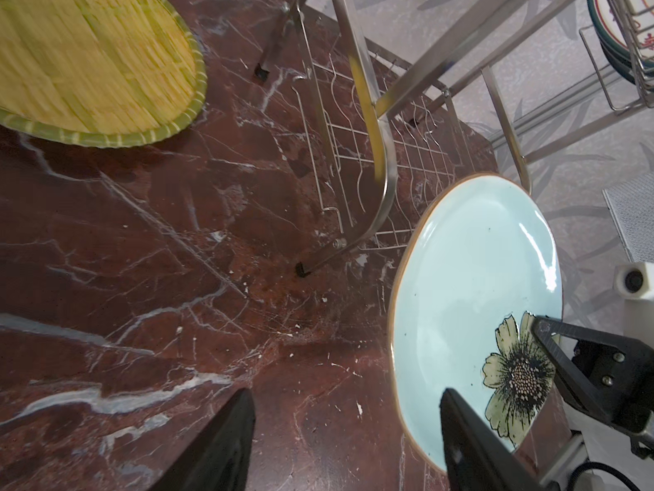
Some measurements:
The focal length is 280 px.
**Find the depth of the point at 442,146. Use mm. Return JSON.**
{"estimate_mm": 581}

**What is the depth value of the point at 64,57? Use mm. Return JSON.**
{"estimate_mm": 231}

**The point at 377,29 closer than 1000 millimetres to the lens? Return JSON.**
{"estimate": true}

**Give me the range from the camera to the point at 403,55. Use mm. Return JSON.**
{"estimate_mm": 557}

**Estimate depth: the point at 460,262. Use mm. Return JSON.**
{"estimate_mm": 195}

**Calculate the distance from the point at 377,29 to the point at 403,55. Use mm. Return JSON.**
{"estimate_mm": 80}

